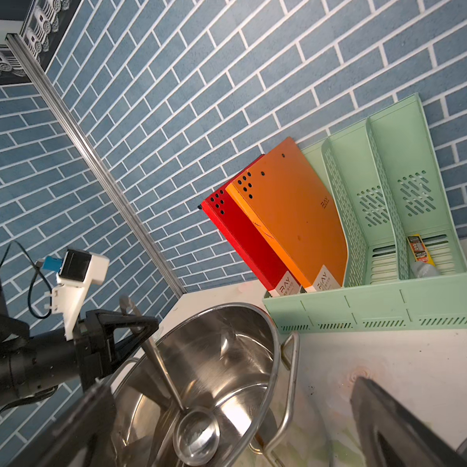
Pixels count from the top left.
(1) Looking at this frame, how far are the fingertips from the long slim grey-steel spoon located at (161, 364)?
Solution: 0.325 metres.
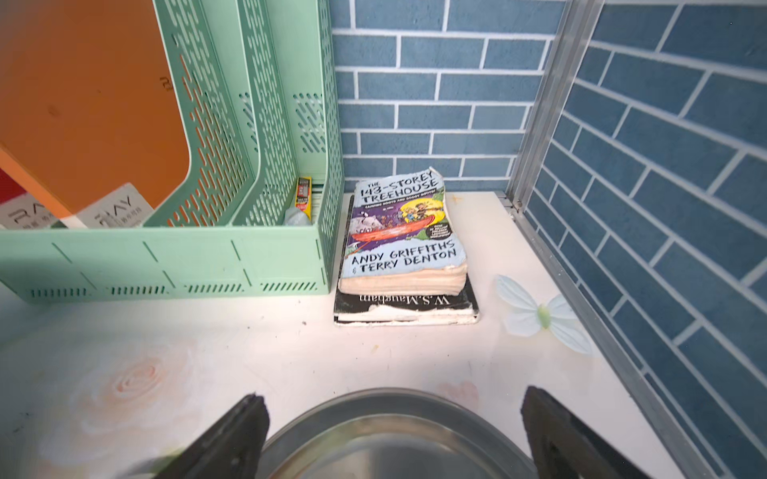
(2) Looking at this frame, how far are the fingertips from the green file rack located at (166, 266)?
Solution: 0.307 metres.
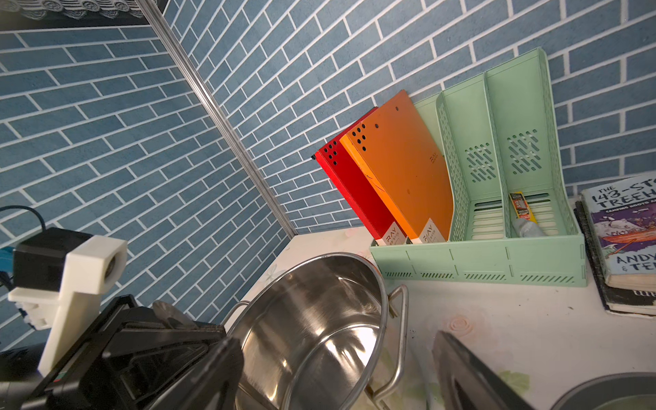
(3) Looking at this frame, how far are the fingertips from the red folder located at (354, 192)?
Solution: 0.361 metres.
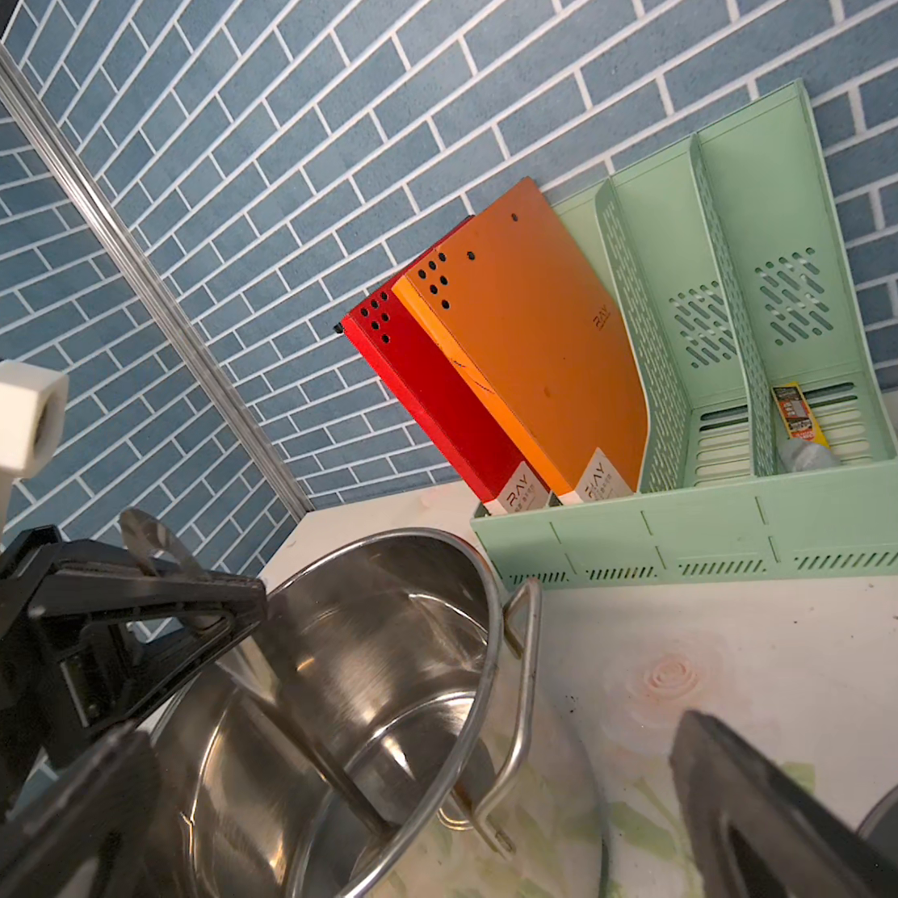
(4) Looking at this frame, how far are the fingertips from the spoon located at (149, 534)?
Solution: 0.164 metres.
